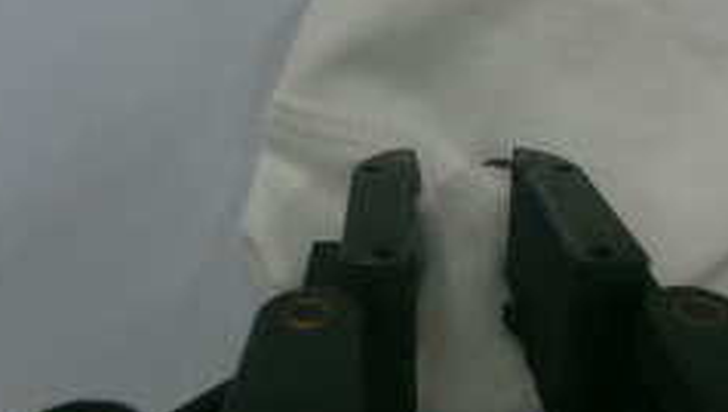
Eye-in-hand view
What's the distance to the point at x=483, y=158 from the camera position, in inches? It's roughly 3.8 in from the lens.
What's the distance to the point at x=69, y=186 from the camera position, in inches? Its depth is about 4.9 in.
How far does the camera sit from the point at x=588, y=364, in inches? Close to 2.8 in.
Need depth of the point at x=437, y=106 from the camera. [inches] The camera is 3.9 in from the point at x=437, y=106.
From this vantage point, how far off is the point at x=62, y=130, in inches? I'd say 5.0 in.
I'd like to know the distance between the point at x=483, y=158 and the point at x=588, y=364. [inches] 1.4 in or so.
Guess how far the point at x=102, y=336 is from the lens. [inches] Around 4.5 in.
